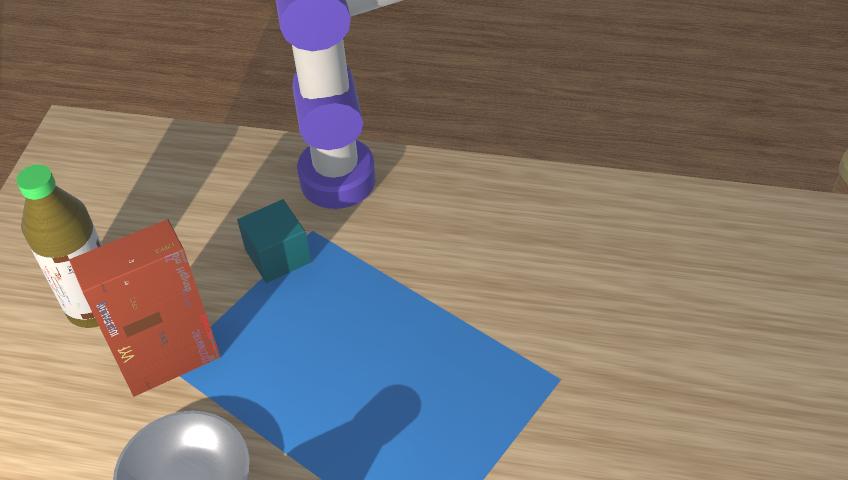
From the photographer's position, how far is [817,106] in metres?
2.197

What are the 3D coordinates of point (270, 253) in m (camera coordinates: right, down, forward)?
(-0.154, 0.014, 1.017)

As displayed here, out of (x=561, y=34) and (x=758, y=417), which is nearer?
(x=758, y=417)

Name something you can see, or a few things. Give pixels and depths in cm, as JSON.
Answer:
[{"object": "bottle", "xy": [57, 238], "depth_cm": 91.6}]

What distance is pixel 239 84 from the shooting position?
2298 millimetres

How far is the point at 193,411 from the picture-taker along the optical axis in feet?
3.026

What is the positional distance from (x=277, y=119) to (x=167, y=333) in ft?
4.412

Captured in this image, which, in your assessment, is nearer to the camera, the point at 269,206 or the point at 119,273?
the point at 119,273

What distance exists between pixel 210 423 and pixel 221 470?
0.043 m

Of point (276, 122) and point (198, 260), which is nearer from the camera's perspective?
point (198, 260)

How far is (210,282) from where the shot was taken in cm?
105.1

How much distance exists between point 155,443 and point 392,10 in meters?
1.708

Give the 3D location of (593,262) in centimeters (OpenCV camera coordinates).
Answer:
(17.5, 2.3, 105.3)

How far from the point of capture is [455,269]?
1.052 meters

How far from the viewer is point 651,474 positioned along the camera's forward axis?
0.900 metres

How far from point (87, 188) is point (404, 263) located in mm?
375

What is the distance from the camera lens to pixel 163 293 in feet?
2.908

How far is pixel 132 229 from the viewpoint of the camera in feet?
3.609
